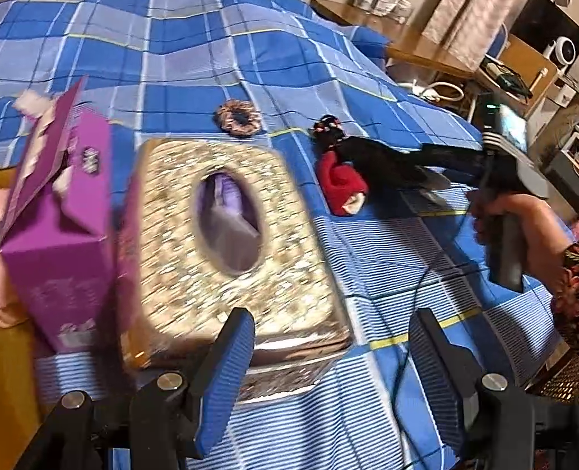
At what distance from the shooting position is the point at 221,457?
188 mm

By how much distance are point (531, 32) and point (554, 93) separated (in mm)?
521

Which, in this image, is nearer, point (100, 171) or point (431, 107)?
point (100, 171)

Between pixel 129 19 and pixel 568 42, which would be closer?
pixel 129 19

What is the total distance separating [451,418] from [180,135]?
0.407m

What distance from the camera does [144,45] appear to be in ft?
1.855

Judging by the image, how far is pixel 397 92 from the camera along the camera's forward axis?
2.289ft

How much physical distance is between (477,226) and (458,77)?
106.6 cm

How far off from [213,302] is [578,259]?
0.312 meters

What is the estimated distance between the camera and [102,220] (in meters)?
0.149

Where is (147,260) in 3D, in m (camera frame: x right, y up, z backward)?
(-0.071, -0.013, -0.161)

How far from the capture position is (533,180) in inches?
10.97

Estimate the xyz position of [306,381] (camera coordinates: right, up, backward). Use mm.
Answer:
(9, -89, -196)

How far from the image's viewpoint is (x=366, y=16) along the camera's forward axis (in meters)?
1.182

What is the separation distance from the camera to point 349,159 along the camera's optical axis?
1.315ft

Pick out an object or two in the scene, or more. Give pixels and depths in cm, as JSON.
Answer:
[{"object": "purple box", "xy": [64, 224], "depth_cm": 13.9}, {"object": "glittery gold tissue box", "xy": [232, 246], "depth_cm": 18.2}, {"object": "brown scrunchie", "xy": [238, 119], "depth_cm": 43.3}]

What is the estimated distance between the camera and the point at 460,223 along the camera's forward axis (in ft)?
1.462

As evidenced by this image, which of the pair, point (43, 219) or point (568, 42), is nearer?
point (43, 219)
